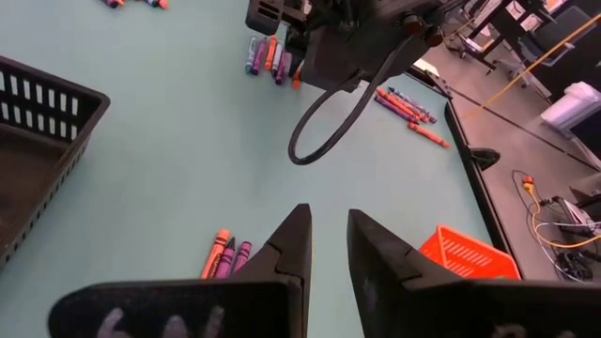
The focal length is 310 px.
**In a straight line, is the black bin at (53, 109) within 18 in of where the gripper's fingertips are?
Options: No | Yes**
Yes

**When the black bin at (53, 109) is moved to the orange bin at (460, 253), does it go right or left in the photo?
Options: left | right**
right

**If the gripper picked up the orange bin at (460, 253), would it bring it closer to the camera or farther from the camera to place it at the black bin at (53, 109)?
Options: closer | farther**
closer

**As seen in the frame, should the orange bin at (460, 253) be carried up or down to reach the black bin at (53, 109)?
Options: down | up**
up

